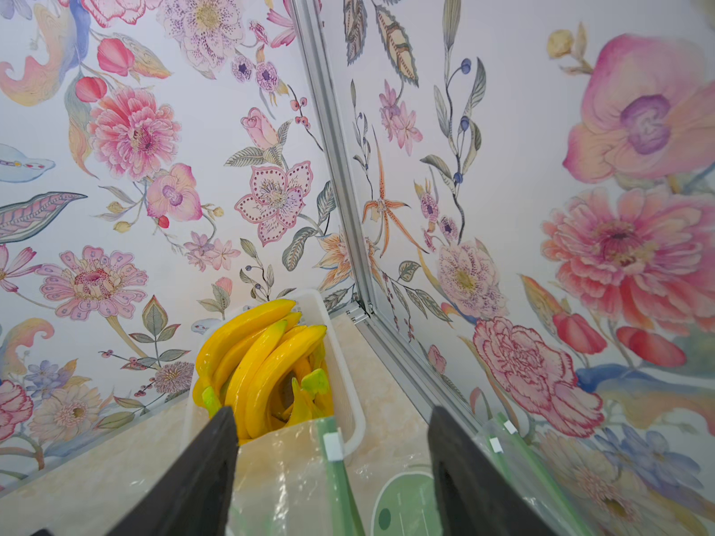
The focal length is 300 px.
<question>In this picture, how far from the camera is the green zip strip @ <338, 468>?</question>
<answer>~206 mm.</answer>
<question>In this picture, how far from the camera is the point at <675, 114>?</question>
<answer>~182 mm.</answer>
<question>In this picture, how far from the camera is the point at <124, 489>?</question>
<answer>~509 mm.</answer>
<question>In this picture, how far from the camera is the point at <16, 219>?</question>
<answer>~416 mm.</answer>
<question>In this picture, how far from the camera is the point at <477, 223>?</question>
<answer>~358 mm.</answer>
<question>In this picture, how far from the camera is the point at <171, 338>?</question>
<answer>~598 mm.</answer>
